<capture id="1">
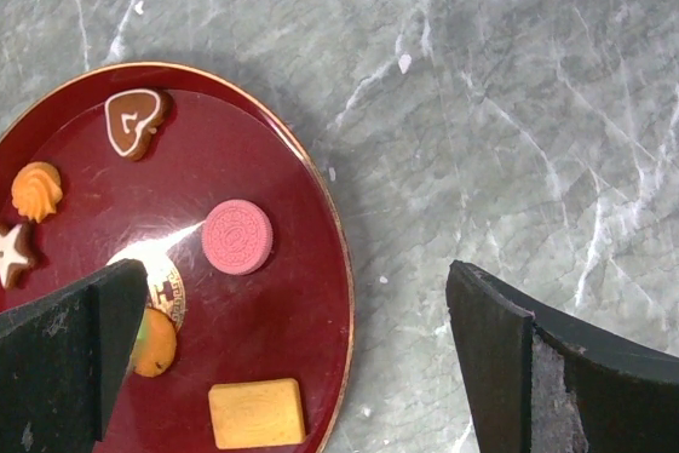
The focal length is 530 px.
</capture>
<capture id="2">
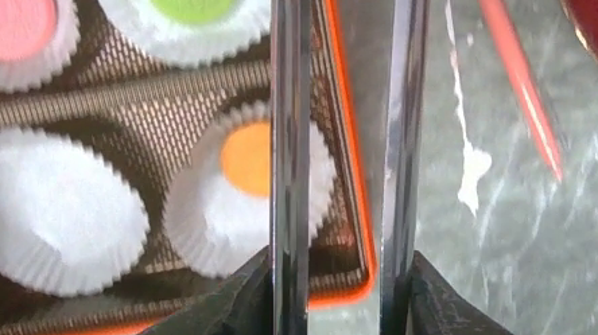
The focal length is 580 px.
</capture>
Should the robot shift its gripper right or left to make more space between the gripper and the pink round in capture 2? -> right
